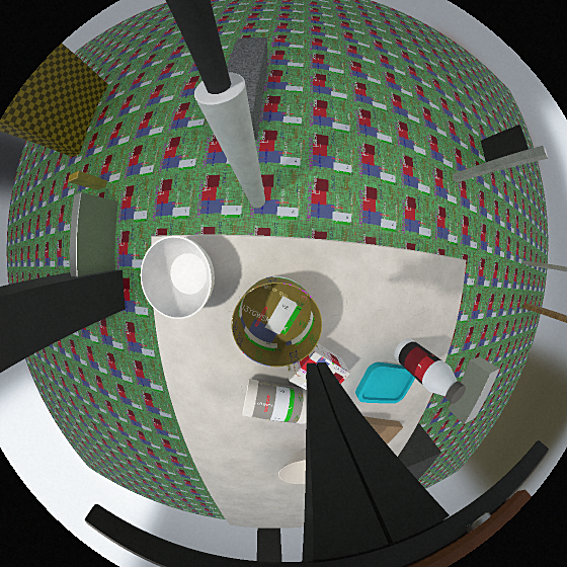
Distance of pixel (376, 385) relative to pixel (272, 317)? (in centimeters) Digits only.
24
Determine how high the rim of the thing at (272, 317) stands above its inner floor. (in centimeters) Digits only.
6
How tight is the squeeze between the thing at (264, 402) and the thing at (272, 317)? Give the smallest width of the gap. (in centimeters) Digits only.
6
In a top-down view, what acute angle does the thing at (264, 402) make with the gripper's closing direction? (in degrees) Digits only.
13
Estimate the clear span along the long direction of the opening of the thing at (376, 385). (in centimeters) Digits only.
10
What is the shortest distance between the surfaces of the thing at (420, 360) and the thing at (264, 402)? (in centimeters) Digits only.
14
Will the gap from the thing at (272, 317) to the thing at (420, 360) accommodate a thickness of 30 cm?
no
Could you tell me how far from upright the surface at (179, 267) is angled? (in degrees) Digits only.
90
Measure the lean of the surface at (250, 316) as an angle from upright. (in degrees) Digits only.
90
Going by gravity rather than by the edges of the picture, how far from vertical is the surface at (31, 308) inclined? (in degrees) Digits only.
0
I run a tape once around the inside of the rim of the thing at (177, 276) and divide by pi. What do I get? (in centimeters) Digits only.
10
